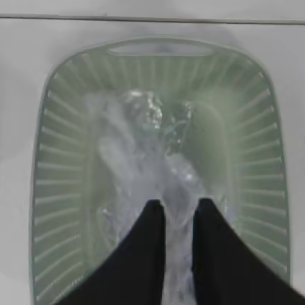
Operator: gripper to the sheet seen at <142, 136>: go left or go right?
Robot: left
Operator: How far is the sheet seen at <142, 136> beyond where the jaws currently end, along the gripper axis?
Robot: around 0.187 metres
